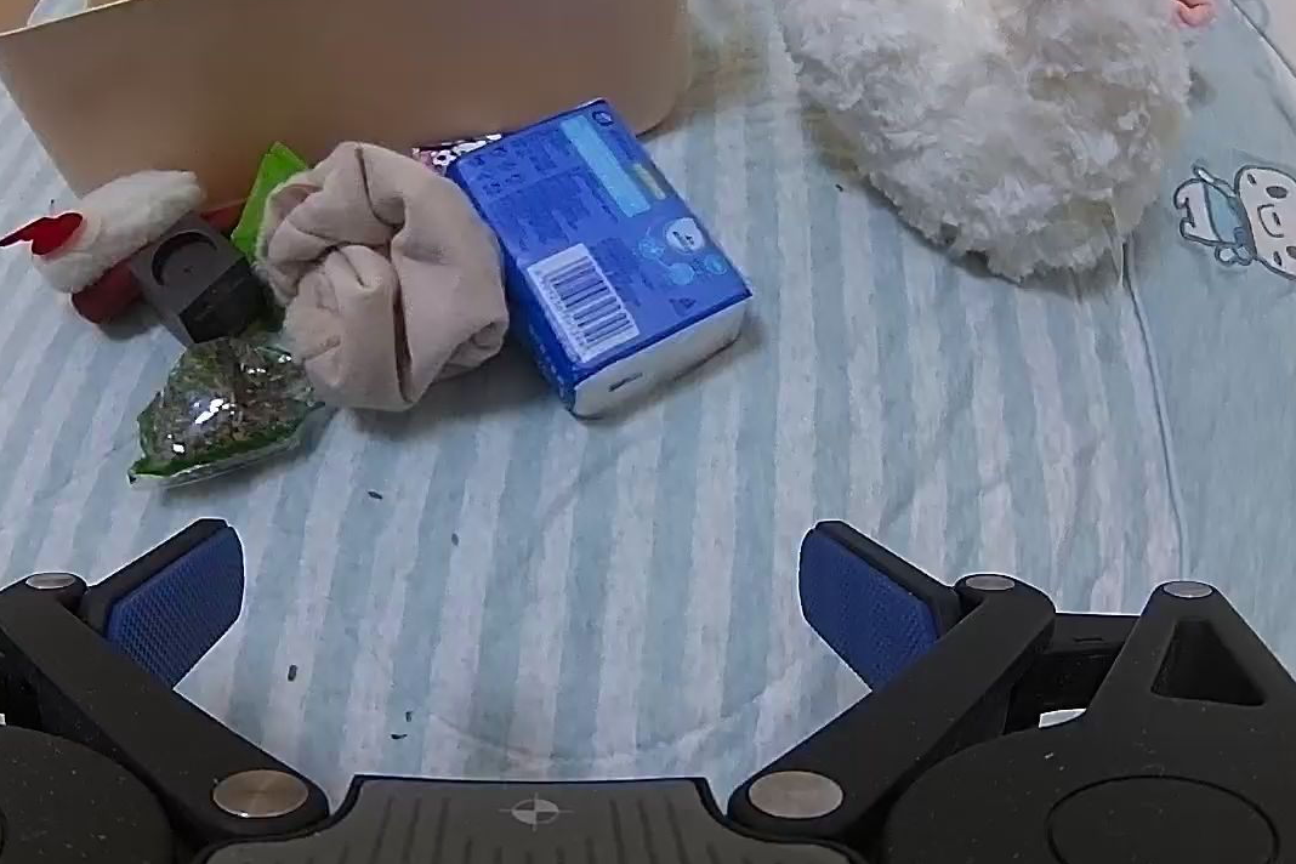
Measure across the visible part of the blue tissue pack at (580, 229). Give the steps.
True size ≈ 9.8 cm
Edge pixels: (518, 132), (675, 377)
Apparent size = √((675 − 518)² + (377 − 132)²) = 291 px
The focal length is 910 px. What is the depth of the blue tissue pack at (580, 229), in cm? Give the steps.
Distance from the camera = focal length × true size / apparent size = 910 × 9.8 / 291 = 30.6 cm
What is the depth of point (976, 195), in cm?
28.5
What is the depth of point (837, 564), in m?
0.12
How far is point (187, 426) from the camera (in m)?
0.27
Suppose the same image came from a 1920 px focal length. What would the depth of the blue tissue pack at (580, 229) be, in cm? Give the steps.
Distance from the camera = focal length × true size / apparent size = 1920 × 9.8 / 291 = 64.7 cm
